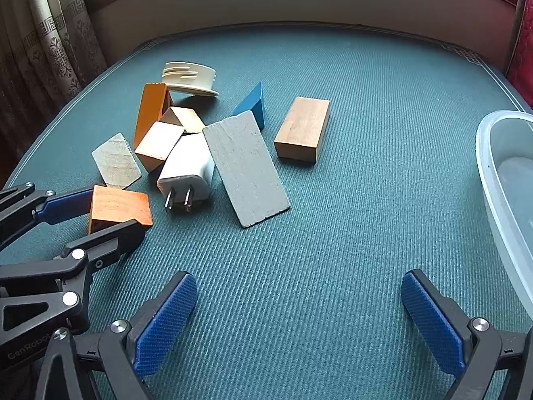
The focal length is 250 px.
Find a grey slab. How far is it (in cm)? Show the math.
Position in the image: (254, 188)
Endpoints: (225, 118), (266, 218)
Apparent size = √((266 - 225)² + (218 - 118)²) = 108 px
Physical size ≈ 5.9 cm
Depth = focal length × physical size / apparent size = 250 × 5.9 / 108 = 13.7 cm
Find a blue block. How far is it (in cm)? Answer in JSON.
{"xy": [252, 103], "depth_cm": 17.1}
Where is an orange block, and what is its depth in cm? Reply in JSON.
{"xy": [156, 97], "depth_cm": 16.7}
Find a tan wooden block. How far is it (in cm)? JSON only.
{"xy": [299, 137], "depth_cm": 15.6}
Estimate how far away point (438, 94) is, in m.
0.22
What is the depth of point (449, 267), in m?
0.12
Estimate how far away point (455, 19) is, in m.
0.32
